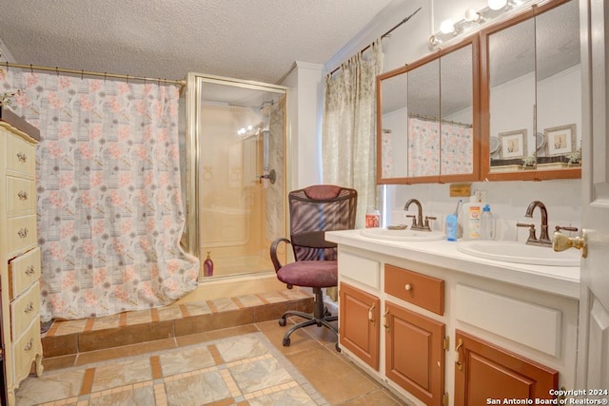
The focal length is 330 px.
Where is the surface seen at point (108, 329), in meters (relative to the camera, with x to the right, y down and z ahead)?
(-1.38, 0.89, 2.32)

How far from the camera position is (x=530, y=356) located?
1.06m

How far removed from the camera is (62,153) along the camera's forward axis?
252 cm

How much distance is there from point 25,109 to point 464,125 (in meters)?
2.99

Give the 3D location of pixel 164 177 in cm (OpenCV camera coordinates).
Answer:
(-120, -22, 282)

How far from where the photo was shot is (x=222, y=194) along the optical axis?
3.53 m

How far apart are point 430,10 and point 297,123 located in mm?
1546

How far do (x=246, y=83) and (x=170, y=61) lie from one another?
2.51ft

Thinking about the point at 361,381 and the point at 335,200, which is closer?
the point at 361,381

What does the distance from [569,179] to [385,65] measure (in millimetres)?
1516

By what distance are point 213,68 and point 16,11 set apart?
60.4 inches

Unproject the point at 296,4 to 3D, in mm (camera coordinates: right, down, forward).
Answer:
(-57, -1390, 2309)

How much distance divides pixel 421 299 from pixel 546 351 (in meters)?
0.51

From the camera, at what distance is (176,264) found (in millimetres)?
2814

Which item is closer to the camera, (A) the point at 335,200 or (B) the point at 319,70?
(A) the point at 335,200

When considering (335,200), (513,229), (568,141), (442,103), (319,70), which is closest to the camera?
(568,141)

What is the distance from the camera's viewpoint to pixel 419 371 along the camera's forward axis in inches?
58.1

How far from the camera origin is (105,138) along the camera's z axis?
2648 mm

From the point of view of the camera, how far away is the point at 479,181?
5.55ft

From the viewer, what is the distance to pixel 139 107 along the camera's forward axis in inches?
109

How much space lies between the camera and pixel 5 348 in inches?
60.0

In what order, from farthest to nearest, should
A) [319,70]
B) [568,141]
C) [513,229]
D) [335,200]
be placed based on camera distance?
[319,70]
[335,200]
[513,229]
[568,141]
